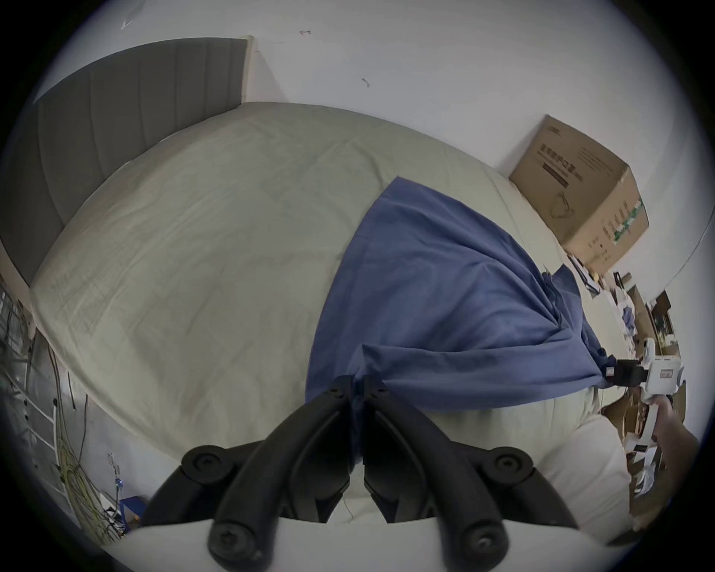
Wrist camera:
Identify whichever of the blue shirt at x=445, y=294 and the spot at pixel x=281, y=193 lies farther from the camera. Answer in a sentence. Of the blue shirt at x=445, y=294 and the spot at pixel x=281, y=193, the more distant from the viewpoint is the spot at pixel x=281, y=193.
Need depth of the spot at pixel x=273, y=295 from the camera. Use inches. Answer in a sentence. From the viewpoint of this photo, the spot at pixel x=273, y=295 is 7.3 inches away.
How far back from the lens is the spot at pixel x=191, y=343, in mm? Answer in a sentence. The camera sees the spot at pixel x=191, y=343 at a depth of 139 millimetres.
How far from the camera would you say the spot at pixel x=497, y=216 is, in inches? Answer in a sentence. The spot at pixel x=497, y=216 appears at a camera distance of 17.3 inches.
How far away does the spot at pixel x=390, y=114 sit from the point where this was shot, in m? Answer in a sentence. Seen from the camera, the spot at pixel x=390, y=114 lies at a depth of 0.789 metres.
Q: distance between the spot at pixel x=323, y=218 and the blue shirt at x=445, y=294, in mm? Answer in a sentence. The spot at pixel x=323, y=218 and the blue shirt at x=445, y=294 are 175 millimetres apart.
